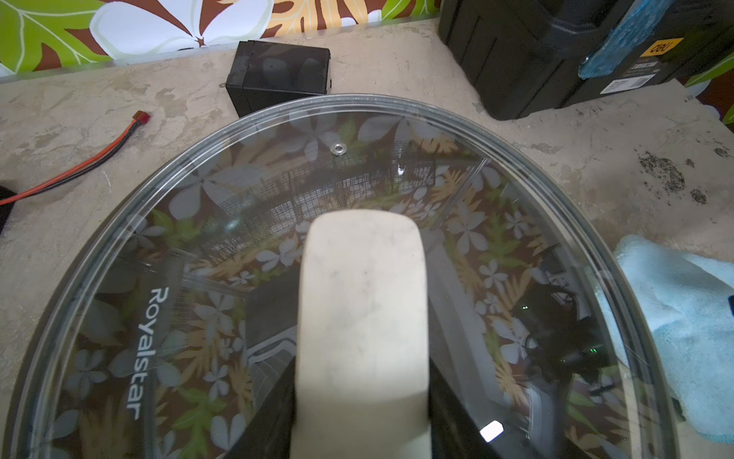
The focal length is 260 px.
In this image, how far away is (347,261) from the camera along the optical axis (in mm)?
82

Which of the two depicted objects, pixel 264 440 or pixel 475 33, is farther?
pixel 475 33

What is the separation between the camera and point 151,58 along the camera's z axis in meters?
0.349

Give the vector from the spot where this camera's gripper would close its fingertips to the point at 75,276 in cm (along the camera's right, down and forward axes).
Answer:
(-15.6, -2.4, 4.3)

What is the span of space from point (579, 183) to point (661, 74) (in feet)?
0.724

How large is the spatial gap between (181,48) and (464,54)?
0.399 metres

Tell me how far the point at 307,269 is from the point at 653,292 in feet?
0.977

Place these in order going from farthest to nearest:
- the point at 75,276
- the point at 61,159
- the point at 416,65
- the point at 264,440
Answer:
the point at 416,65, the point at 61,159, the point at 75,276, the point at 264,440

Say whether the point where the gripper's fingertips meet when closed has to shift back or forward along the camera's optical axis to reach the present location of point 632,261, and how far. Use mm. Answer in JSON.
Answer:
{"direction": "forward", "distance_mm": 127}

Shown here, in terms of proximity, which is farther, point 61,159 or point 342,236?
point 61,159

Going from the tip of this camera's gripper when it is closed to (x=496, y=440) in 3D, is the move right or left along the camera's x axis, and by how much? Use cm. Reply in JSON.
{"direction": "right", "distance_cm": 8.2}

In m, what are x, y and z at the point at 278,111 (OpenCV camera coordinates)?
(-0.061, -0.075, 0.182)

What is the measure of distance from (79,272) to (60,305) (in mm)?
17

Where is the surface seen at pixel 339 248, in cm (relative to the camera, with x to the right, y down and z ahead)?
(-0.8, 0.7, 8.3)

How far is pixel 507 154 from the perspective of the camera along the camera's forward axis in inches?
6.98

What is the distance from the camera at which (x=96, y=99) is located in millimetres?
298

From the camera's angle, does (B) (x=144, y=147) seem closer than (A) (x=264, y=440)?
No

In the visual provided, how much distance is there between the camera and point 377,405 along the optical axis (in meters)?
0.073

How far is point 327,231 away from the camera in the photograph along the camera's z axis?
0.280 ft

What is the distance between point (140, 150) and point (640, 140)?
61.2cm

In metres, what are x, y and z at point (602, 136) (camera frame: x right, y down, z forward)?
(0.314, -0.110, 0.337)

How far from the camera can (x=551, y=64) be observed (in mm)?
254

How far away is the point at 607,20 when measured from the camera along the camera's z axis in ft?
0.721

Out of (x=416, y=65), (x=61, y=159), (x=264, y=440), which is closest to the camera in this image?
(x=264, y=440)

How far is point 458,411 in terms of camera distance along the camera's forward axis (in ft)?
0.239

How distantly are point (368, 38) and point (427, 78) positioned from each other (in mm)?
110

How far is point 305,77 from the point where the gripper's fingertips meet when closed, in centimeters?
27.4
